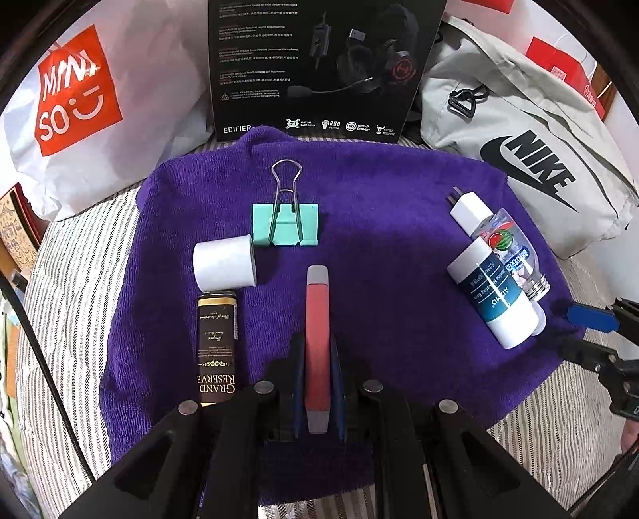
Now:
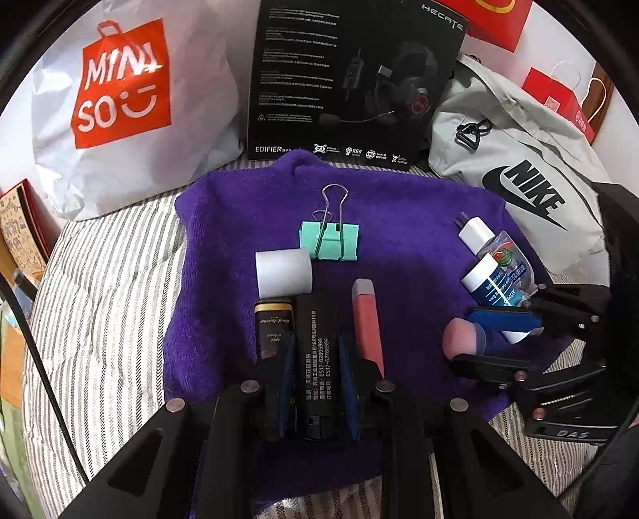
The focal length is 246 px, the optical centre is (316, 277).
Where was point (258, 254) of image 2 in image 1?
[199, 245]
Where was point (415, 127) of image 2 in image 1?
[399, 94]
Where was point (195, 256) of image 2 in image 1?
[137, 251]
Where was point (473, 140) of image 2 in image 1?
[469, 107]
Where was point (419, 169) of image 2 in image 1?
[410, 141]
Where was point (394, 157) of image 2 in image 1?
[379, 128]
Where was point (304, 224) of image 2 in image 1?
[254, 207]
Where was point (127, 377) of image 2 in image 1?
[92, 371]
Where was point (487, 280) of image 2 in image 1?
[478, 268]
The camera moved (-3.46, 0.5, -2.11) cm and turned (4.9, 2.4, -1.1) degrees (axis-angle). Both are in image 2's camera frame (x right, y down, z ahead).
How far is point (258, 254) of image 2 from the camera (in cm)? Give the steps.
In image 1: (199, 245)
Lens distortion: too large to triangulate
Depth by eye ≈ 13.9 cm
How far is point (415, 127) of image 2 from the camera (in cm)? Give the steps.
In image 1: (399, 94)
Lens distortion: too large to triangulate
Depth by eye ≈ 23.4 cm
